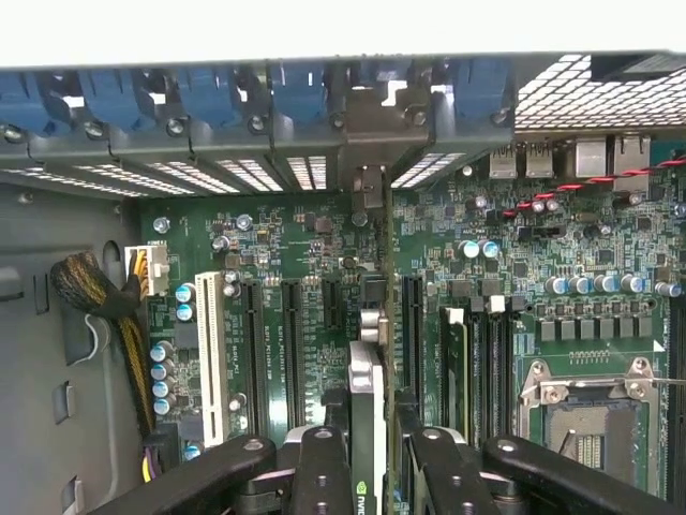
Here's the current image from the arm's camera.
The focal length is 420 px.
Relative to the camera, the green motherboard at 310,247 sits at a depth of 22 centimetres.
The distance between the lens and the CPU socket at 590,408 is 22 centimetres.
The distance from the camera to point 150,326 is 22 centimetres.
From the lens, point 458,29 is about 6 centimetres away.
